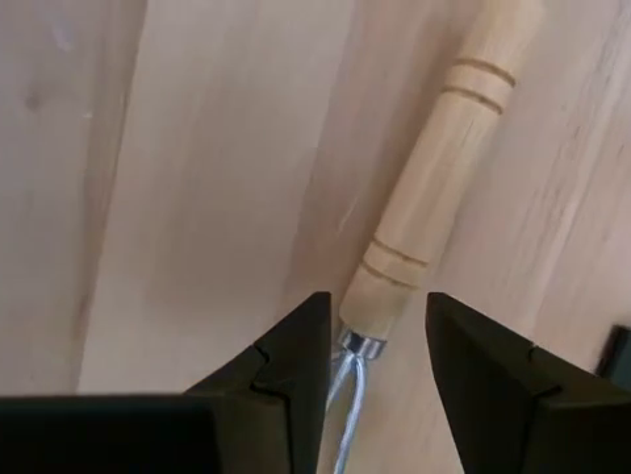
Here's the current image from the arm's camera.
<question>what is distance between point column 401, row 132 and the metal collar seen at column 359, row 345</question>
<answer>Straight line: 61 mm.</answer>
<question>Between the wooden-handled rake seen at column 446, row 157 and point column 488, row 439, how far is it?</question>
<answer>Straight line: 66 mm.</answer>
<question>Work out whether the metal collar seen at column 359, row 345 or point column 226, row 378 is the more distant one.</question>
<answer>The metal collar seen at column 359, row 345 is more distant.</answer>
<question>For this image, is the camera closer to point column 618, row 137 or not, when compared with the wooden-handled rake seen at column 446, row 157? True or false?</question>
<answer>False.</answer>
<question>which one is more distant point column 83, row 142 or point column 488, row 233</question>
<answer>I think point column 488, row 233.</answer>
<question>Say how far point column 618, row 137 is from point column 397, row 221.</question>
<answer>Roughly 91 mm.</answer>
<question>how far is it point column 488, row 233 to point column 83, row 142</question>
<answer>It comes to 115 mm.</answer>
